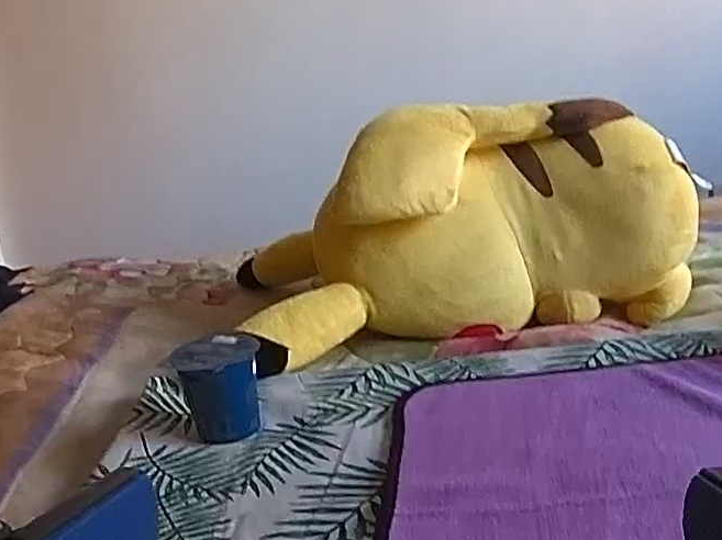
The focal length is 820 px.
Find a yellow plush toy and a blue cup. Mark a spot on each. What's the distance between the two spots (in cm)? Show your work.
Yellow plush toy: pixel (458, 216), depth ≈ 75.3 cm
Blue cup: pixel (213, 370), depth ≈ 56.2 cm
Offset in the image plane ≈ 21.8 cm
Depth offset = 75.3 − 56.2 = 19.1 cm
Distance = √(offset in the image plane² + depth offset²) = √(21.8² + 19.1²) = 29.0 cm
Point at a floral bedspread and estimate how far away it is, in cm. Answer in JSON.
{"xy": [7, 435], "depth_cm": 60.7}
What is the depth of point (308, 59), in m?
1.72
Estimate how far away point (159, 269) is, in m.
1.05
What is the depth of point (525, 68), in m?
1.72
